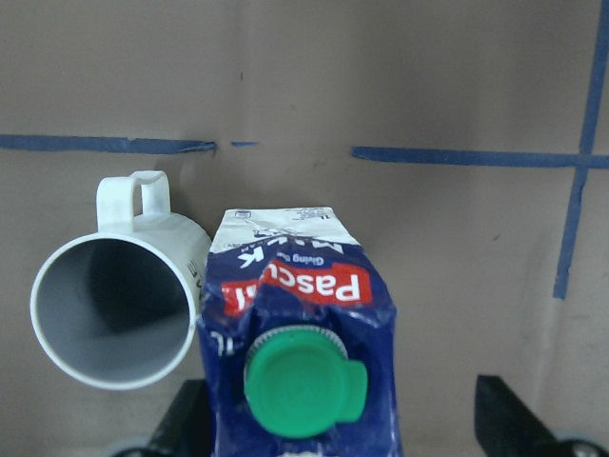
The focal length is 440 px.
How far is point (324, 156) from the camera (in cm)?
30.3
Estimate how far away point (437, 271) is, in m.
0.325
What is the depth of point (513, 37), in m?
0.292
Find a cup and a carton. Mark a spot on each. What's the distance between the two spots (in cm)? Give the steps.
Cup: pixel (114, 318), depth ≈ 27.9 cm
Carton: pixel (295, 313), depth ≈ 12.9 cm
Difference in the image plane ≈ 12.2 cm
Depth difference = 27.9 − 12.9 = 15.0 cm
Total distance = √(difference in the image plane² + depth difference²) = √(12.2² + 15.0²) = 19.3 cm
